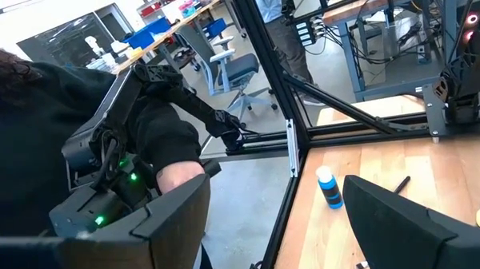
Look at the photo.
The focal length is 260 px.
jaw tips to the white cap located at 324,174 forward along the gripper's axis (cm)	35.9
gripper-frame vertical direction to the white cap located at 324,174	down
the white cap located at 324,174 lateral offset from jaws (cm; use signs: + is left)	-12.5
